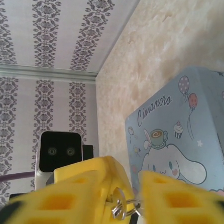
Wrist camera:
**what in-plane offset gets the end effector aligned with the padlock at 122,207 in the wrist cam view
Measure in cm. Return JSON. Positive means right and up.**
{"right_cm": 0.1, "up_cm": -3.1}

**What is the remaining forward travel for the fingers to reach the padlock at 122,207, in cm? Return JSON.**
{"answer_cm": 0.8}

